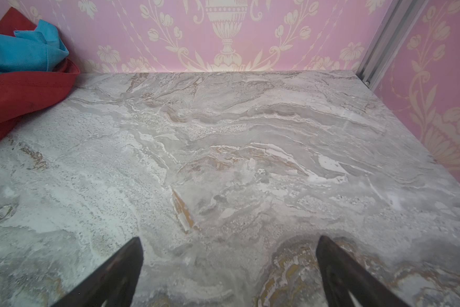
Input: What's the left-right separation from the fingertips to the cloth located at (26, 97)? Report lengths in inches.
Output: About 12.2 inches to the left, I think.
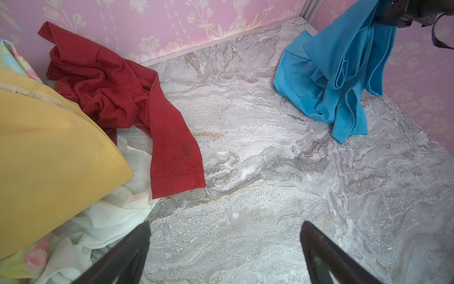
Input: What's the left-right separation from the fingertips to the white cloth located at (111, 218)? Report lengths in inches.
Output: About 6.9 inches to the left, I think.
